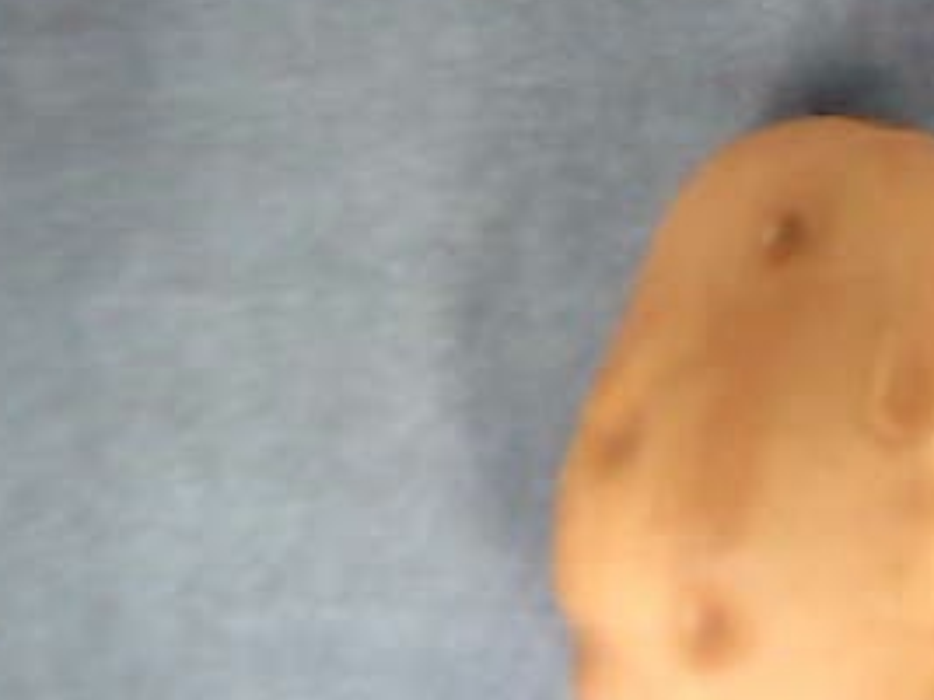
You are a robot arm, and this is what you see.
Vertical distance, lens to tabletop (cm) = 24.2
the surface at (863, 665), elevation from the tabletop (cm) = 5.4
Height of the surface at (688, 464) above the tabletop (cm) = 5.6
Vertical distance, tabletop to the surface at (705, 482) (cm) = 5.7
